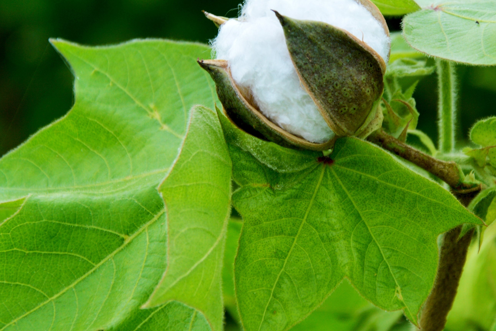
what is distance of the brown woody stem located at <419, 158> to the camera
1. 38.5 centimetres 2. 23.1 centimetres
2

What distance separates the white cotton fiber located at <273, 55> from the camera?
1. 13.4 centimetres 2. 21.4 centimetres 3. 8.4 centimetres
2

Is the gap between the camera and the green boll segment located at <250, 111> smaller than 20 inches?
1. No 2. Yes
2

